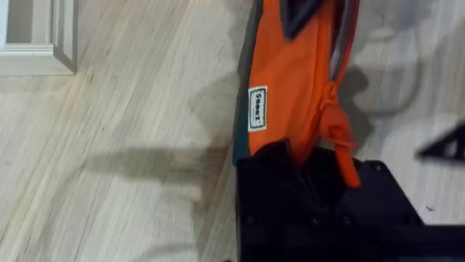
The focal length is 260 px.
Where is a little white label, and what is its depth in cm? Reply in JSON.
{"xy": [258, 109], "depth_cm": 20.2}
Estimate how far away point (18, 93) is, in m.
0.243
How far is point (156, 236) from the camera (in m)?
0.238
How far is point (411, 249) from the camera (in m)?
0.100
